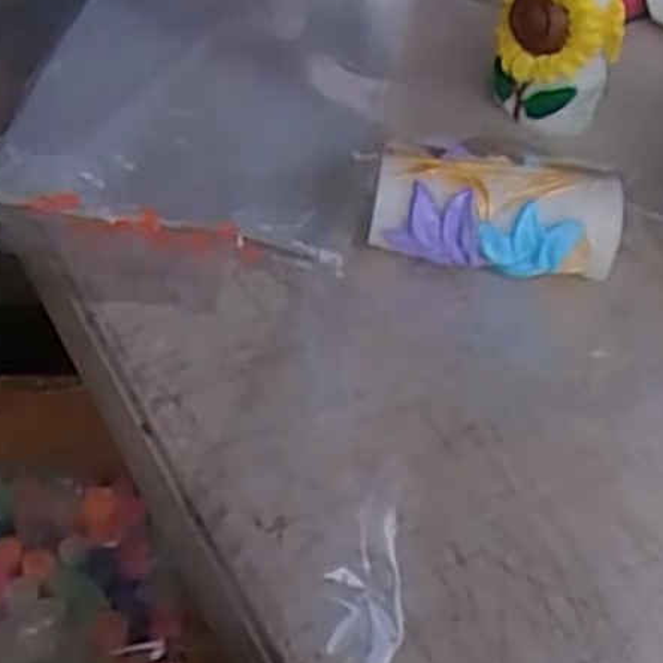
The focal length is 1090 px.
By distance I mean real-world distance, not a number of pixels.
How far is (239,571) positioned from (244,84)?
10.83 inches

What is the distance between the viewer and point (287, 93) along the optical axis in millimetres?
575

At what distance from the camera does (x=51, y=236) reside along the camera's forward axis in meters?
0.510

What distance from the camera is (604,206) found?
484mm

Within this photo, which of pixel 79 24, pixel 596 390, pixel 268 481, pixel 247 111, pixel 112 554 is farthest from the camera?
pixel 112 554

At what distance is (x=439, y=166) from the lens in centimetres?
48.1

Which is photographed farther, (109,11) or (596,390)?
(109,11)

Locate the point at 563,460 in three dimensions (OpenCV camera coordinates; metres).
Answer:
(0.091, 0.050, 0.425)

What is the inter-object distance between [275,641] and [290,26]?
400 millimetres

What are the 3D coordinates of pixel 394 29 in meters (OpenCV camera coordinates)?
(0.041, -0.196, 0.695)

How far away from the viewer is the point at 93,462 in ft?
2.563

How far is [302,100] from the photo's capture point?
0.574 meters

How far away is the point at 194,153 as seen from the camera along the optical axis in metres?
0.516

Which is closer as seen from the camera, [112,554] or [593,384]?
[593,384]

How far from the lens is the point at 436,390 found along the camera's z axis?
0.449 metres

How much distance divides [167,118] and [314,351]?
0.149m

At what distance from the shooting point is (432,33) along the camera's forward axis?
27.52 inches

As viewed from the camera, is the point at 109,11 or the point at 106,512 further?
the point at 106,512

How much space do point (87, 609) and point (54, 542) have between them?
6.0cm

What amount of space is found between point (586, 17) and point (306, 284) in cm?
21.3

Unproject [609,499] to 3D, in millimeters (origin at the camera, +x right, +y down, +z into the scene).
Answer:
(106, 64, 415)

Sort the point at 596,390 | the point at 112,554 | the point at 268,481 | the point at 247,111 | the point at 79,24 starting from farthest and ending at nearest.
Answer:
1. the point at 112,554
2. the point at 79,24
3. the point at 247,111
4. the point at 596,390
5. the point at 268,481

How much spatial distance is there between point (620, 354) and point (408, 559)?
0.489 feet
